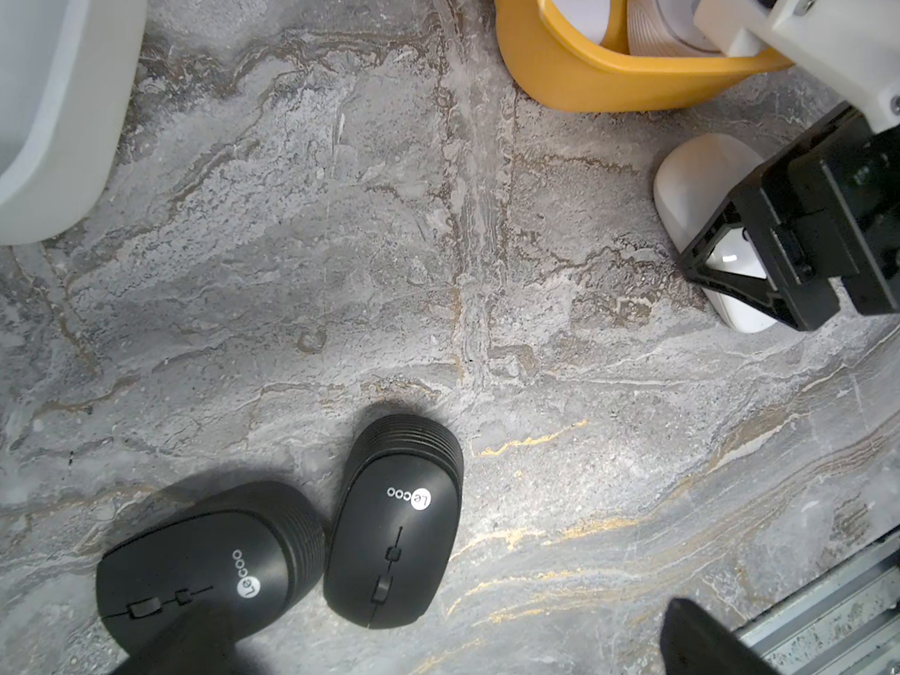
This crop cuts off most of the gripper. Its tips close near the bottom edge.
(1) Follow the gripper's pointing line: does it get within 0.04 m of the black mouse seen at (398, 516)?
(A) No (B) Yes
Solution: A
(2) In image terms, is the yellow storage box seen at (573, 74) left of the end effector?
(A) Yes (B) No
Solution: B
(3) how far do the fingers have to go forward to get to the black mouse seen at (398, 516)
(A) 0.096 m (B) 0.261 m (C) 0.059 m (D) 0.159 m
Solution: A
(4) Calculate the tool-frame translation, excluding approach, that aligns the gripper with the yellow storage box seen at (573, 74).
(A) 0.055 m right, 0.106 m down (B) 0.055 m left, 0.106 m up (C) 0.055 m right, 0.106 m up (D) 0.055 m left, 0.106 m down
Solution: C
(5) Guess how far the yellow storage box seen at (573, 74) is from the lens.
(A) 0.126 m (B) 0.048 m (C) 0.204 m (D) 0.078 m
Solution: C
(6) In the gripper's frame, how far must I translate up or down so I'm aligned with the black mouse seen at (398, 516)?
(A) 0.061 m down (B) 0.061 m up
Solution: A
